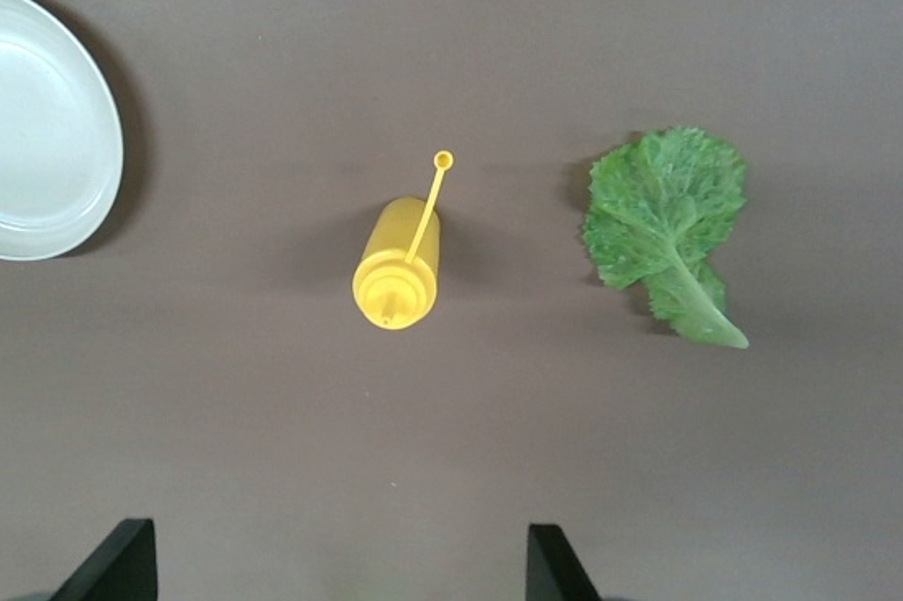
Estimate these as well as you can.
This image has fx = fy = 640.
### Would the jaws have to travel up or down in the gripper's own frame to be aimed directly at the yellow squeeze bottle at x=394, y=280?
up

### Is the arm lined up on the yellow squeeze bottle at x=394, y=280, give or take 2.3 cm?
No

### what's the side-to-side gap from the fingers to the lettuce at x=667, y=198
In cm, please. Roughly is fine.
21 right

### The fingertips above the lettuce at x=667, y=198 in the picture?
No

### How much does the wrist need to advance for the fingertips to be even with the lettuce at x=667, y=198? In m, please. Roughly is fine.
0.29

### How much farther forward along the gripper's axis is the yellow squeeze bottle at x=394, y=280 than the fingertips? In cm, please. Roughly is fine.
19

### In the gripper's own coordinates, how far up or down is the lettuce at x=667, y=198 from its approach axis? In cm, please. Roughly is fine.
10 up

